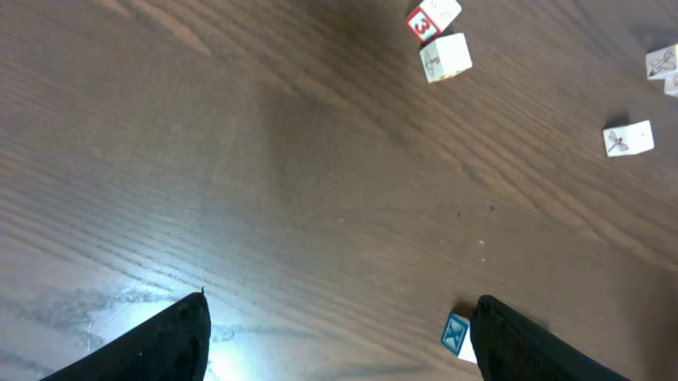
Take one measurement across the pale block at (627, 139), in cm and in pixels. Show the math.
Actual size ≈ 3.0 cm
Opposite edges: (625, 126), (631, 154)
Apparent size = sqrt((631 - 625)^2 + (154 - 126)^2) = 29 px
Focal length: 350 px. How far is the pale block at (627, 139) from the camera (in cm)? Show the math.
Depth = focal length * actual size / apparent size = 350 * 3.0 / 29 = 36.2 cm
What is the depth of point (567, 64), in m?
0.364
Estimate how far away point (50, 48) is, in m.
0.240
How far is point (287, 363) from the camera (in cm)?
28.5
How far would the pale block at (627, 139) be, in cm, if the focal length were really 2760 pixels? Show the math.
Depth = focal length * actual size / apparent size = 2760 * 3.0 / 29 = 285.5 cm
